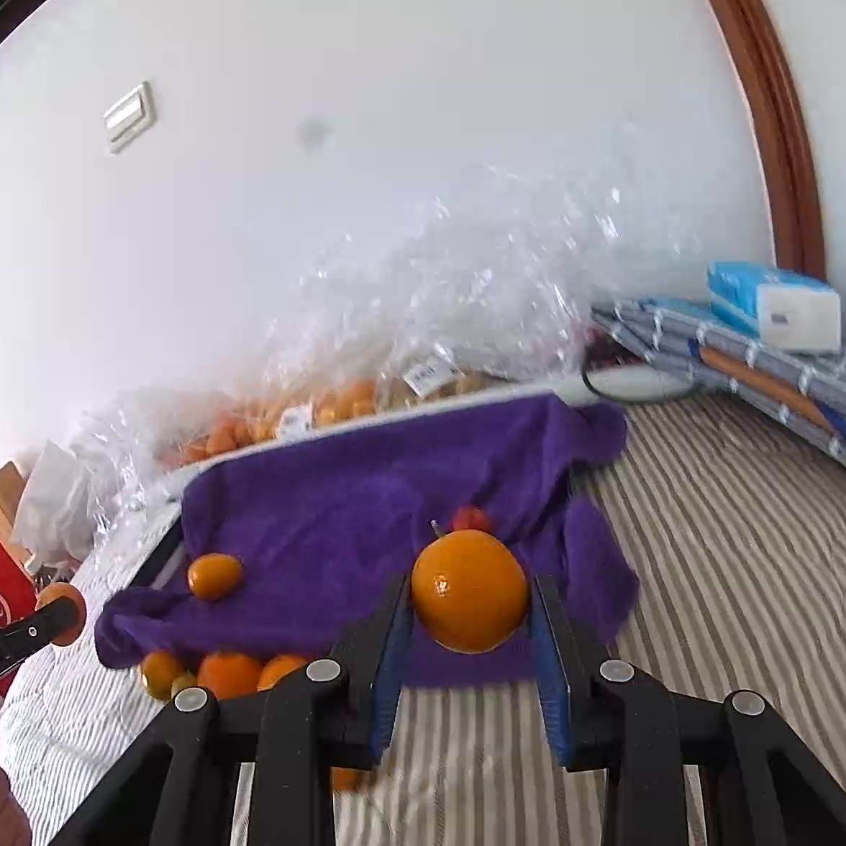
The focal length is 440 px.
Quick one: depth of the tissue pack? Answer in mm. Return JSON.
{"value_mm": 277}
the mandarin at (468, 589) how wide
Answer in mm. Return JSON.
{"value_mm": 30}
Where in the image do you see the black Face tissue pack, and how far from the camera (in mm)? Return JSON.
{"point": null, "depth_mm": null}
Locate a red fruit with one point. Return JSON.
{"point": [468, 519]}
